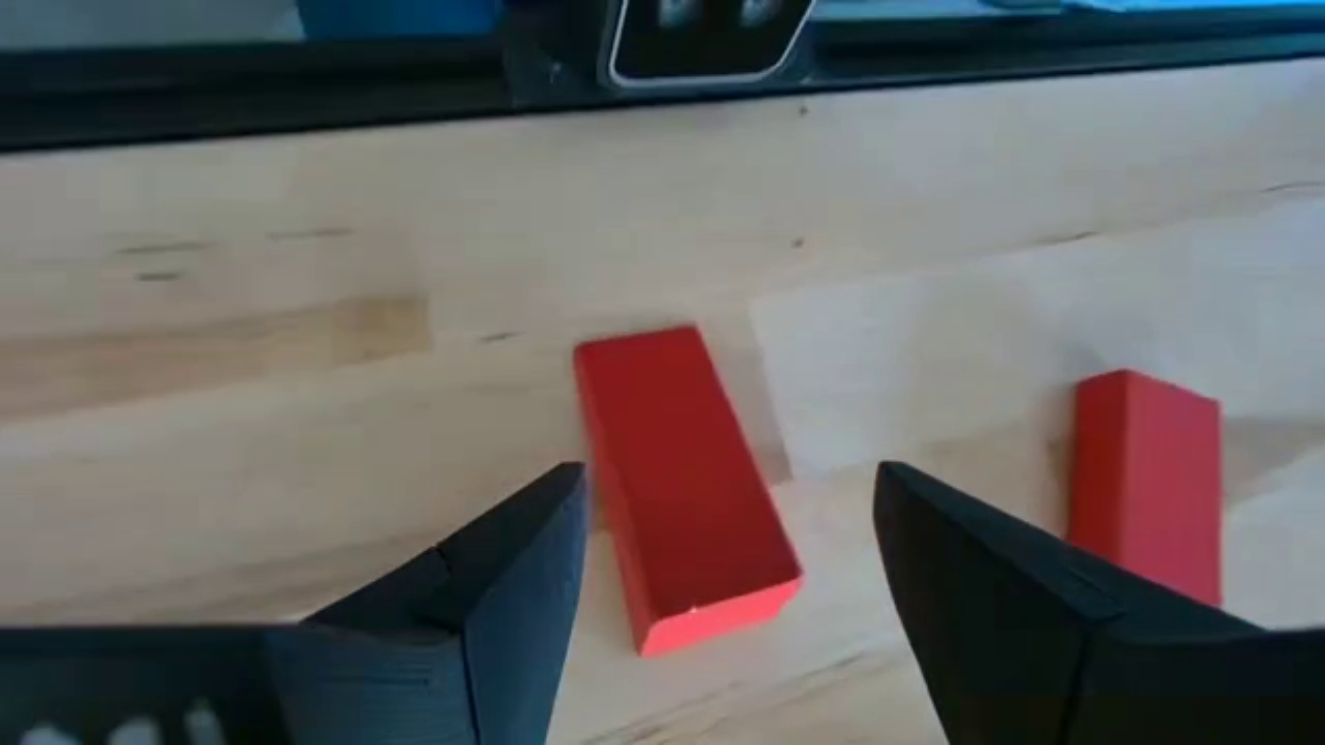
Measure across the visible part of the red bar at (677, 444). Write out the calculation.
Actual size ≈ 6.3 cm
Edge pixels: (649, 332), (724, 631)
Apparent size = √((724 − 649)² + (631 − 332)²) = 308 px
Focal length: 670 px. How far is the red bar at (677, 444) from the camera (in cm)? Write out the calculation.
Depth = focal length × actual size / apparent size = 670 × 6.3 / 308 = 13.7 cm
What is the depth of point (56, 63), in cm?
13.1
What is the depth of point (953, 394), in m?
0.17
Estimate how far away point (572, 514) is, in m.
0.09
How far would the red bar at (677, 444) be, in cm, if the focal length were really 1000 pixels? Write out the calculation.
Depth = focal length × actual size / apparent size = 1000 × 6.3 / 308 = 20.5 cm
